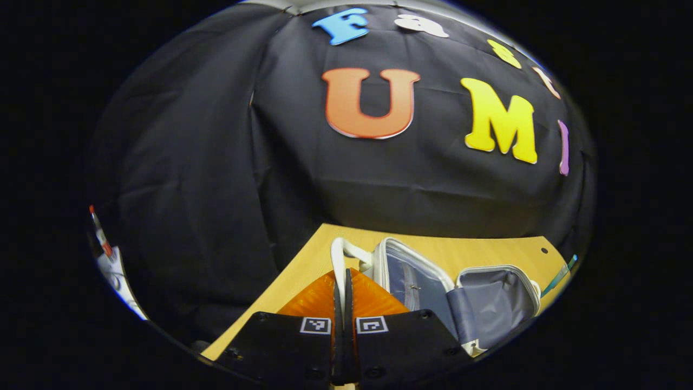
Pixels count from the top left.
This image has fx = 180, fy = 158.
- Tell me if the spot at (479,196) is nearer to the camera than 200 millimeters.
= No.
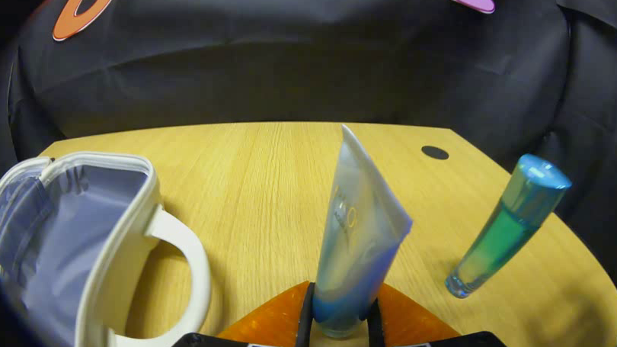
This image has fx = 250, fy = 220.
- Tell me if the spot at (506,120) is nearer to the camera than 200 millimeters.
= No.
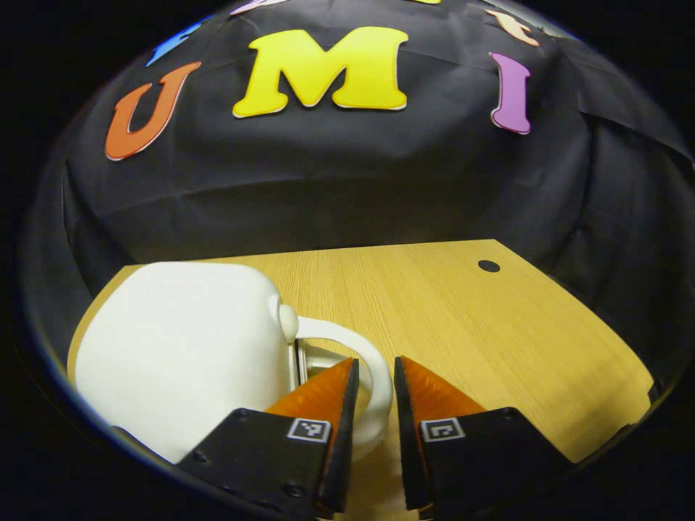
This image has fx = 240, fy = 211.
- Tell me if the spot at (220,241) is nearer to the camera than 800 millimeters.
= Yes.
